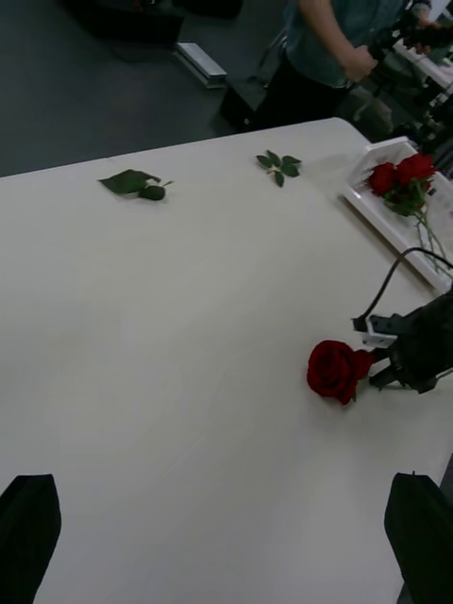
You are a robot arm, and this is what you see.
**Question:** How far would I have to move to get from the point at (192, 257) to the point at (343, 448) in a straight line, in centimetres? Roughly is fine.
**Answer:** approx 35 cm

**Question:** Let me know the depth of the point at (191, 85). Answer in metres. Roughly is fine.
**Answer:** Estimated at 2.47 m.

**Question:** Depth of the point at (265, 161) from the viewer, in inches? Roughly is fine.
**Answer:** It's roughly 32 in from the lens.

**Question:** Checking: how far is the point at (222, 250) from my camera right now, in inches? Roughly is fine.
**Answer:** Roughly 24 in from the viewpoint.

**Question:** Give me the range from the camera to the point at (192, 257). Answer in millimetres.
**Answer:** Approximately 581 mm.

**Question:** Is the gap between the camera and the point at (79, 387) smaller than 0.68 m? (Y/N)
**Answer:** Y.

